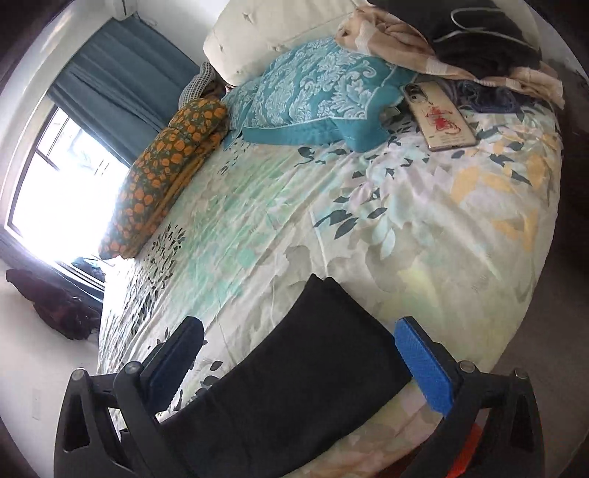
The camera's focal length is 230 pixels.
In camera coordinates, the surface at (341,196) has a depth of 30.1 centimeters.
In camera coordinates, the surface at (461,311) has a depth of 14.3 centimeters.
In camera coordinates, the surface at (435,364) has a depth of 6.6 centimeters.
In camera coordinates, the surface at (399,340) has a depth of 10.3 centimeters.
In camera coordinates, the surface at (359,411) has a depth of 14.7 centimeters.
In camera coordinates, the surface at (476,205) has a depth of 16.7 centimeters.
